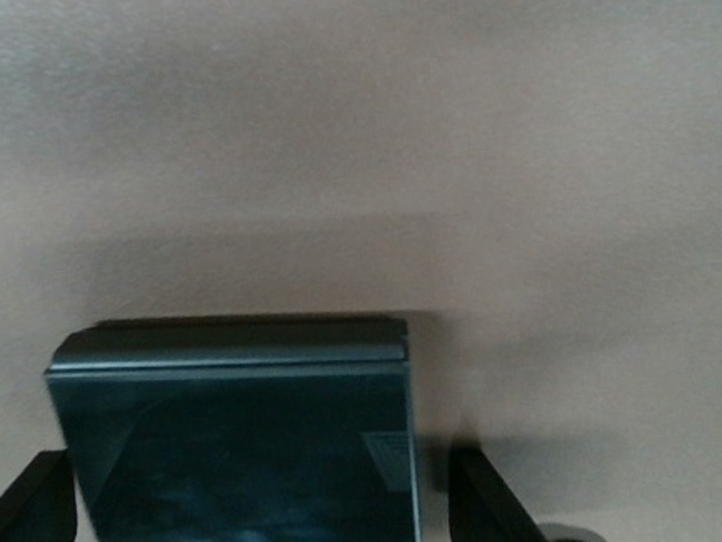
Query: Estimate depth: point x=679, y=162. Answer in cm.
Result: 11.5
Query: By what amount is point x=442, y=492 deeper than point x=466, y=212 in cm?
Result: 2.8
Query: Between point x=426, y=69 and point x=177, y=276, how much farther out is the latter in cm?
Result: 2.0
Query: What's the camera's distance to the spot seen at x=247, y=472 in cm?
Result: 13.0
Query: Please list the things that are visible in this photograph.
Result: A dark, glossy, box-like object, a pale greyish surface and two black gripper fingers are visible.
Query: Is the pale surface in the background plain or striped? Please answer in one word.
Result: Plain
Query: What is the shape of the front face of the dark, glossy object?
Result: Roughly rectangular
